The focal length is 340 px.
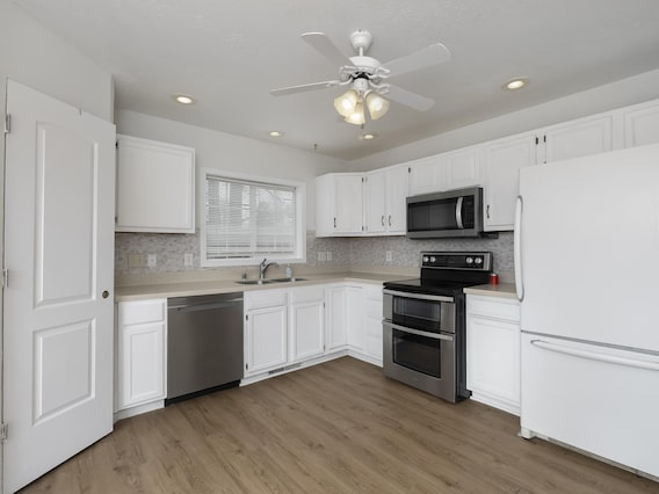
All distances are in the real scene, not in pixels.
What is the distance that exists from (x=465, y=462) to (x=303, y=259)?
2.86 meters

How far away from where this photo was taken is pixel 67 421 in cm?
208

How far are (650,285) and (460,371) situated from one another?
144 centimetres

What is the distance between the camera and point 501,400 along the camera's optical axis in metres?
2.56

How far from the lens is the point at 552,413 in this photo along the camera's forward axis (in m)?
2.08

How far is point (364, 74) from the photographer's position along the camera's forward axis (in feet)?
5.76

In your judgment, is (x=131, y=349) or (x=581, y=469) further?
(x=131, y=349)

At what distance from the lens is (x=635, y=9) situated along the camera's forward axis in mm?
1713

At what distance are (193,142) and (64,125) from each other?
1498 mm

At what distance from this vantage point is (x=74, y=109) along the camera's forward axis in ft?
6.91

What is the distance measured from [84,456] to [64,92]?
223 cm

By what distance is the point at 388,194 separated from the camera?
3857mm

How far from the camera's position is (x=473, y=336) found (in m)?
2.71

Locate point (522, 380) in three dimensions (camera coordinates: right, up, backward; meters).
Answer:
(1.32, -0.91, -2.25)

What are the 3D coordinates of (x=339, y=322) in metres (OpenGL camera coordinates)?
(0.12, -0.86, -3.84)

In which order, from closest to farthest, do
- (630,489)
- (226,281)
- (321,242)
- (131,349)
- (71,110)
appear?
(630,489), (71,110), (131,349), (226,281), (321,242)

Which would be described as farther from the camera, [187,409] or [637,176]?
[187,409]

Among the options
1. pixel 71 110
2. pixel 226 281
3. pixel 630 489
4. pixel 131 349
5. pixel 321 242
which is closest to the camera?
pixel 630 489

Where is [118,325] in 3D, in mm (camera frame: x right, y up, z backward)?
(-1523, -568, -2521)

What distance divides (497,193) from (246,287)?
2.39 metres

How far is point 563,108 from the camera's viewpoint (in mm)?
2763

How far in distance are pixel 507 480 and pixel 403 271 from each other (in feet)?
8.11

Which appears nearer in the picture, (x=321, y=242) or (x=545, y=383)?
(x=545, y=383)
